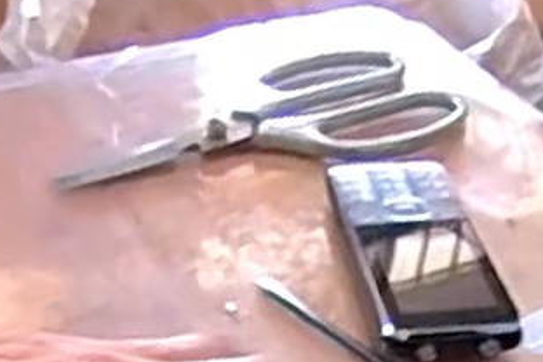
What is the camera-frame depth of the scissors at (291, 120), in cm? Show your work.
Edge pixels: (60, 176), (453, 132)
True span across the line of sight ≈ 18.7 cm
Span in the image = √((453 - 60)² + (176 - 132)²) = 395 px
Focal length ≈ 1240 px
Depth = focal length · true span / span in the image = 1240 · 18.7 / 395 = 58.7 cm
